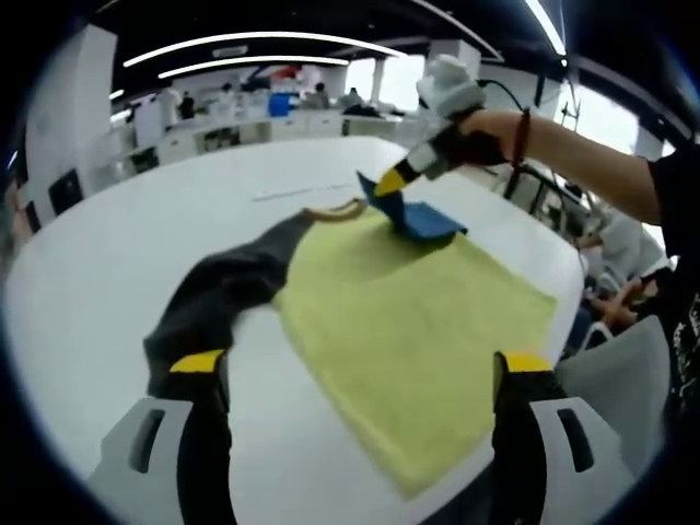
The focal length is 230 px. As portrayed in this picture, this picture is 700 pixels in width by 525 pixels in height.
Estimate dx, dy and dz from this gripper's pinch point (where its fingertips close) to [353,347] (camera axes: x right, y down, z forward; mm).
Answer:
(-2, 41, 100)

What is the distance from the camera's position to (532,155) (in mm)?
180

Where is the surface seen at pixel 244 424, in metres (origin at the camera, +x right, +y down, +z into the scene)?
(-0.100, 0.147, 0.146)

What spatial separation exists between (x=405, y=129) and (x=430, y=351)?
8.864 feet

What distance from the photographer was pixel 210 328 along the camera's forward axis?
0.673 ft

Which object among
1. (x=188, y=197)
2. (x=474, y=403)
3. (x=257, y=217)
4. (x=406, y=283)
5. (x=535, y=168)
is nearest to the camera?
(x=474, y=403)

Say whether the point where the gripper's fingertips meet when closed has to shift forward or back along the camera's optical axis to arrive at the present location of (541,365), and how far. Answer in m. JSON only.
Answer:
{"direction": "back", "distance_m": 0.054}

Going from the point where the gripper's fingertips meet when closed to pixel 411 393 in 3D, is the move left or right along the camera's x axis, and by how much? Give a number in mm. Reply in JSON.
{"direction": "right", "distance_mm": 53}

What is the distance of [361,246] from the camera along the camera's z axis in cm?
35.7

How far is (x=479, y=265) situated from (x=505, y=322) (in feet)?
0.386

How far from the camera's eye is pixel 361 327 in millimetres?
244

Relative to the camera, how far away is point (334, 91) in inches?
195.28

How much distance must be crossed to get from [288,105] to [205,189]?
2084 mm

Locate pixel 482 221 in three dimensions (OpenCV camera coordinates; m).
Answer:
(0.302, -0.086, 0.503)

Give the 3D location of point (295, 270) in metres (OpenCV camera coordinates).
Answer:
(-0.082, 0.018, 0.299)

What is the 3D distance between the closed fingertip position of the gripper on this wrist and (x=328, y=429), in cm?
10.6

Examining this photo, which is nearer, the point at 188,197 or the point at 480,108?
the point at 480,108

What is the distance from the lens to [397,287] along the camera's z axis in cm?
29.8

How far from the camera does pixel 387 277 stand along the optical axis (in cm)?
31.0

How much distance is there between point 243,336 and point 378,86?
6367 mm

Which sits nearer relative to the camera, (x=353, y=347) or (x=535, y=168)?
(x=353, y=347)

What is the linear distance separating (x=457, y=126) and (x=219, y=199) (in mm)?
493

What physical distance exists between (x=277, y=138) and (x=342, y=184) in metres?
1.924

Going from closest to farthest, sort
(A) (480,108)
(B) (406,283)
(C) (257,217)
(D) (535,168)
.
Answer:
(A) (480,108) < (B) (406,283) < (C) (257,217) < (D) (535,168)

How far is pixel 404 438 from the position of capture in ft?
0.504

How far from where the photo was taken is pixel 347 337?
0.233 metres

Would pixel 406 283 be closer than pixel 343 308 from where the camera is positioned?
No
